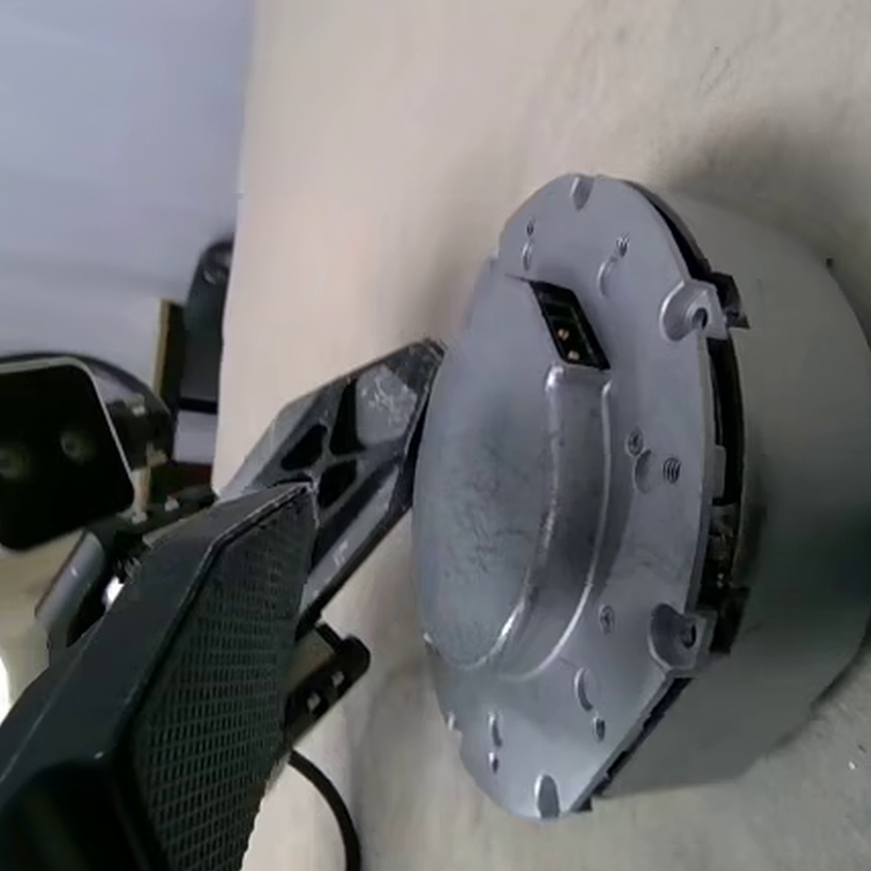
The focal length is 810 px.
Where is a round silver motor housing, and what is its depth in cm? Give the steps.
Position in the image: (656, 481)
Edge pixels: (612, 793), (694, 203)
Apparent size = √((694 - 612)² + (793 - 203)²) = 596 px
True size ≈ 7.1 cm
Distance from the camera = focal length × true size / apparent size = 810 × 7.1 / 596 = 9.6 cm
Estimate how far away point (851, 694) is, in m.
0.10
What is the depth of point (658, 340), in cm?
9.1
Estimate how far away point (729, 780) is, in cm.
10.7
